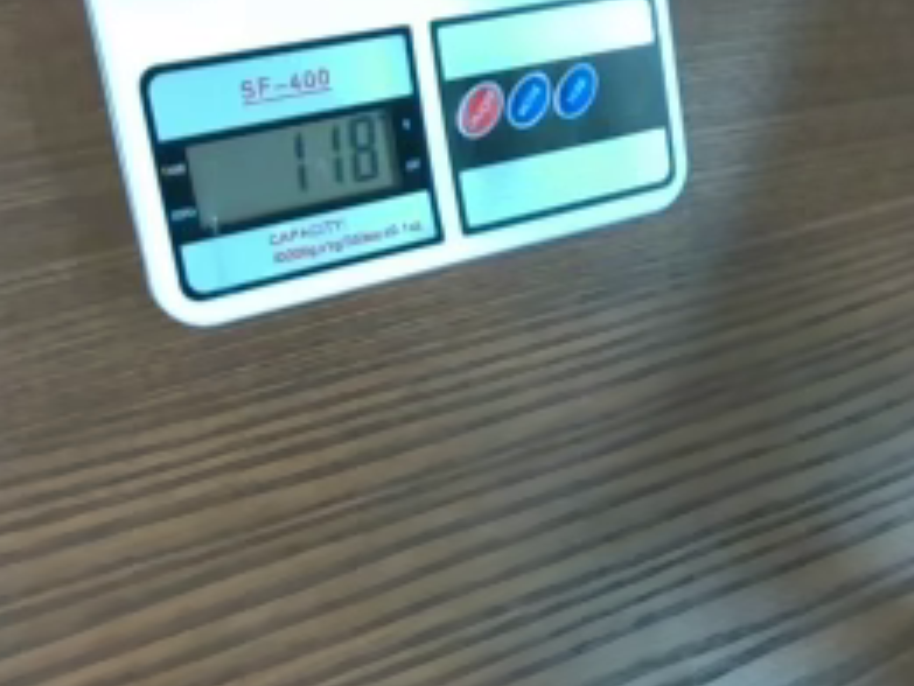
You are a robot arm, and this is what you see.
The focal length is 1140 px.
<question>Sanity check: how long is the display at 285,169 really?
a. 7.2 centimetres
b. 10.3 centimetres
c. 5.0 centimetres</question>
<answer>c. 5.0 centimetres</answer>
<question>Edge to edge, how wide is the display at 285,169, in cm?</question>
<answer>2.0 centimetres</answer>
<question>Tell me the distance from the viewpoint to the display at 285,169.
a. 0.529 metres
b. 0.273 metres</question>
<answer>b. 0.273 metres</answer>
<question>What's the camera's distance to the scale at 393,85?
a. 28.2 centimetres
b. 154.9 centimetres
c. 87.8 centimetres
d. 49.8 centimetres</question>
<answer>a. 28.2 centimetres</answer>
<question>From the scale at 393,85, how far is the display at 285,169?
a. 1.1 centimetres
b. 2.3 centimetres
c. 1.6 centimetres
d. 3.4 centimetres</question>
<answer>d. 3.4 centimetres</answer>
